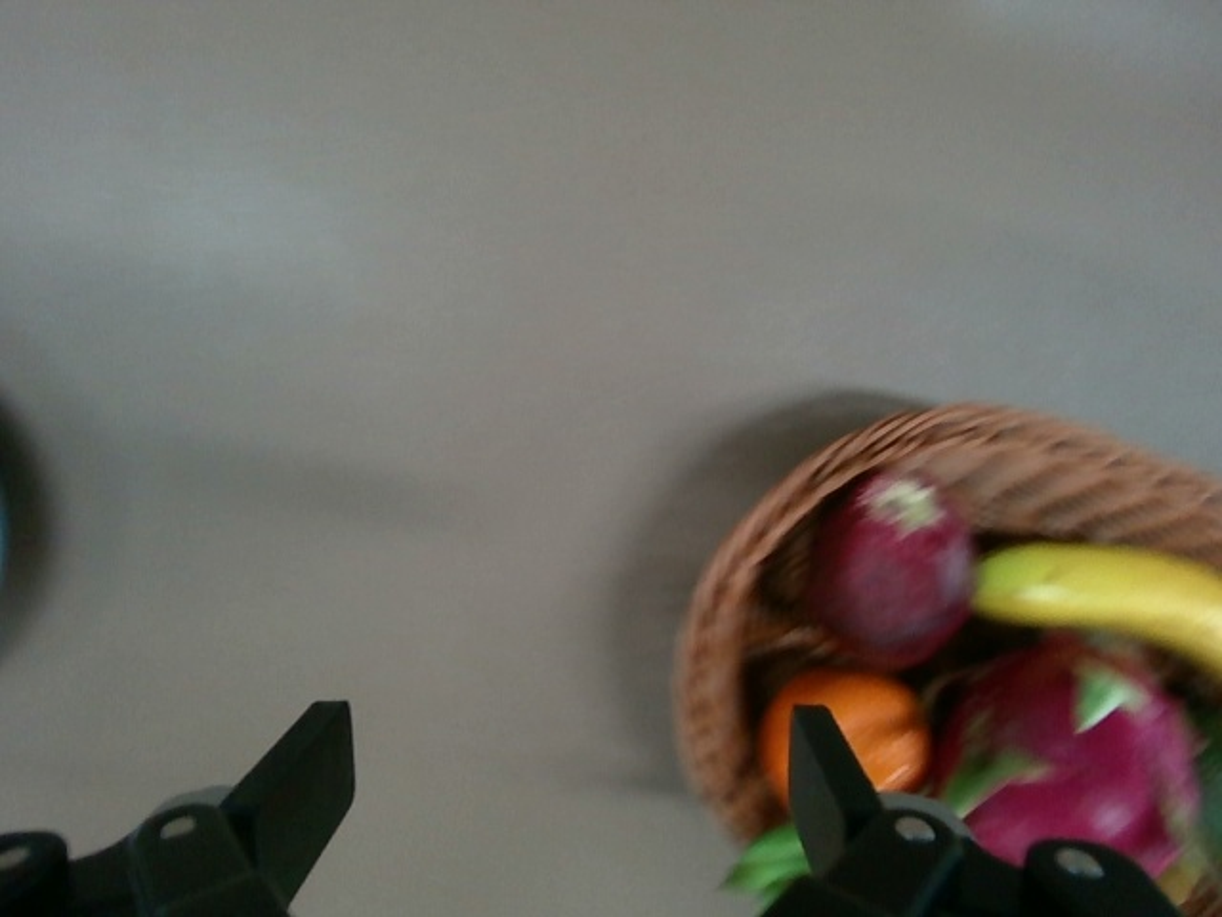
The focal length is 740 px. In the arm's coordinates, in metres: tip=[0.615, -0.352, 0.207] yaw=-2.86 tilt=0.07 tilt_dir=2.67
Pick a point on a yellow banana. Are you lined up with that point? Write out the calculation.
Yellow banana: at (1152, 597)
Where the gripper would land: (573, 534)
Offset right in the picture ≈ 0.257 m
Offset up in the picture ≈ -0.024 m
Picture right, in the arm's axes = (cos(yaw), sin(yaw)) = (cos(-2.86), sin(-2.86)) = (-0.961, -0.278)
Picture up, in the arm's axes = (-sin(yaw), cos(yaw)) = (0.278, -0.961)
Move = offset right × picture right + offset up × picture up = 0.257 × (-0.961, -0.278) + (-0.024) × (0.278, -0.961) = (-0.254, -0.048) m
Goal = tip + move = (0.615, -0.352) + (-0.254, -0.048) = (0.361, -0.400) m
Length of the move = √((-0.254)² + (-0.048)²) = 0.258 m
Lined up (within 0.02 m)? 0.258 ≥ 0.02, so no
